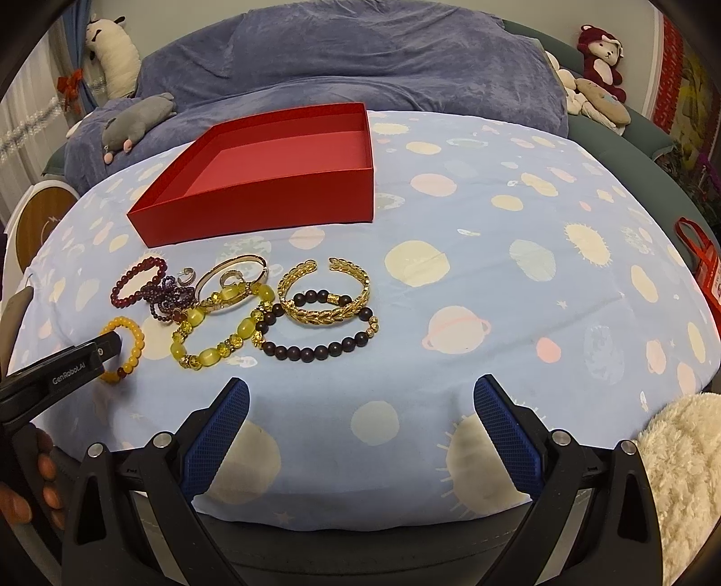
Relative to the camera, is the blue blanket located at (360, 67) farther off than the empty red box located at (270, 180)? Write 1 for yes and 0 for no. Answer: 1
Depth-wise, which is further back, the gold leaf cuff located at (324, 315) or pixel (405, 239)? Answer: Pixel (405, 239)
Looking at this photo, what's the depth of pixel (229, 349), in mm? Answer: Approximately 159 millimeters
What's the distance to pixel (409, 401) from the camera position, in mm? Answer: Approximately 139 millimeters
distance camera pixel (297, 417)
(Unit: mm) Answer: Approximately 136 millimeters
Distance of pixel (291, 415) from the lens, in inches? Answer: Approximately 5.4 inches
